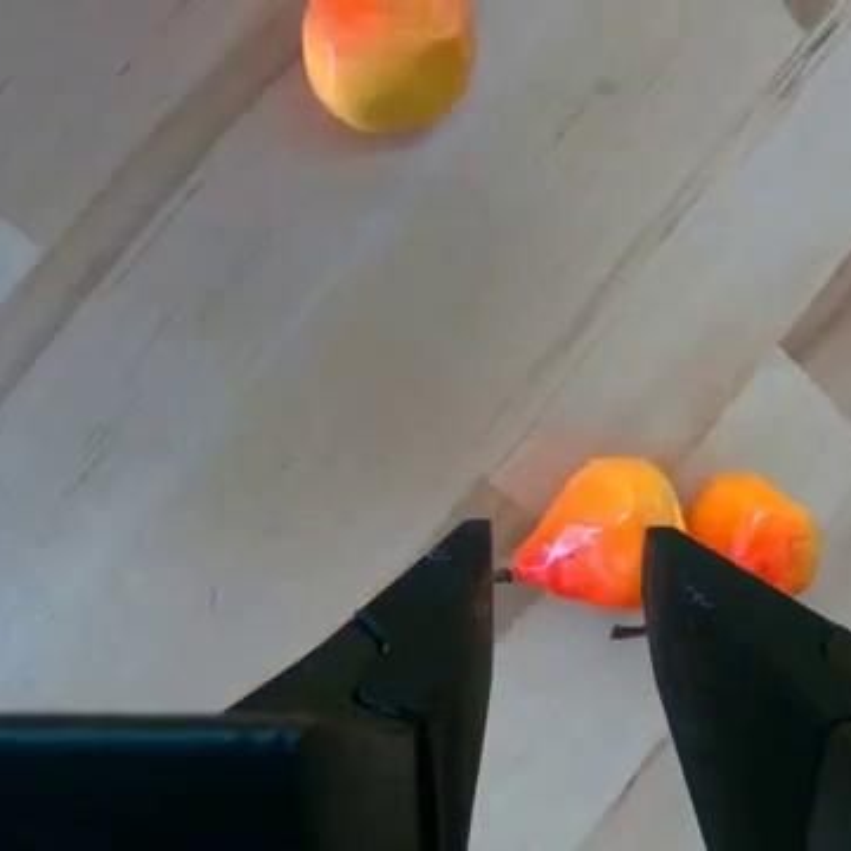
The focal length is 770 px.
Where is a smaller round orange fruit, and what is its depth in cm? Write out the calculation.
Location: (752, 530)
Edge pixels: (699, 490), (816, 562)
Apparent span = √((816 - 699)² + (562 - 490)²) = 137 px
Actual span ≈ 2.9 cm
Distance from the camera = focal length · actual span / apparent span = 770 · 2.9 / 137 = 16.3 cm
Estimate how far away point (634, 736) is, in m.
0.191
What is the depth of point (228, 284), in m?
0.149
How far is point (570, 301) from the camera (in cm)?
16.9
